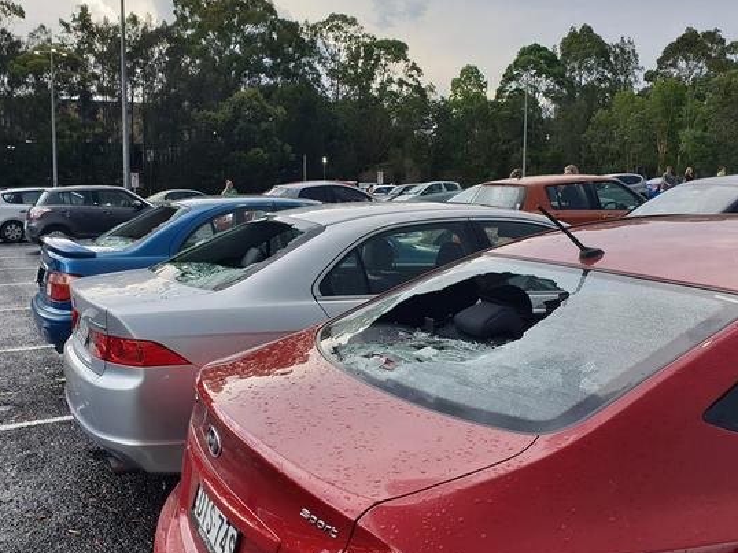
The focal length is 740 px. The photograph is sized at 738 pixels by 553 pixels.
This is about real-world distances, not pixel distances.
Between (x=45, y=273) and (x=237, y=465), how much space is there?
5164mm

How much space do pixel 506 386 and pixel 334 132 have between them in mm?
64657

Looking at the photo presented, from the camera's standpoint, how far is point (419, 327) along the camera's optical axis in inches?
101

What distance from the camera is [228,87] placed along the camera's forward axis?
5534cm

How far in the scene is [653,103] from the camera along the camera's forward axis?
65.1 meters

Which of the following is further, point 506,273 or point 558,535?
point 506,273

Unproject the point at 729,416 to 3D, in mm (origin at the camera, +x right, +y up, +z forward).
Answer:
(756, -294, 1567)

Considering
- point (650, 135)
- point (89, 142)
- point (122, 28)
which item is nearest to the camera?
point (122, 28)

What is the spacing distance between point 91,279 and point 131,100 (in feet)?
165

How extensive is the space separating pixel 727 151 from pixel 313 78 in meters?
37.2

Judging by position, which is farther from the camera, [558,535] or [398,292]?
[398,292]

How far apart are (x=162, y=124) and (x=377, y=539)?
172 ft

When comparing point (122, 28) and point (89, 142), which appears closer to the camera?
point (122, 28)

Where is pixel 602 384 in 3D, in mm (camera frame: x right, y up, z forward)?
(536, -249, 1704)

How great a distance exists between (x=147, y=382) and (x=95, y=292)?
93cm

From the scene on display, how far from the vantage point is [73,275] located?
5.76m

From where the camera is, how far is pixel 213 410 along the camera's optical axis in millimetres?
2039

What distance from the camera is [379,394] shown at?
1.93 m

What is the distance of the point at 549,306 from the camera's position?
224 centimetres

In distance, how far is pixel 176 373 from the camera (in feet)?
11.0

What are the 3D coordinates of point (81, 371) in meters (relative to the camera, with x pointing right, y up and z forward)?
(-1.44, -0.47, 3.65)

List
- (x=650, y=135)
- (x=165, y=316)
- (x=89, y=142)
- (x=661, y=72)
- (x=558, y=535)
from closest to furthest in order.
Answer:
1. (x=558, y=535)
2. (x=165, y=316)
3. (x=89, y=142)
4. (x=650, y=135)
5. (x=661, y=72)

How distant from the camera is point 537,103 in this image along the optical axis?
7915 cm
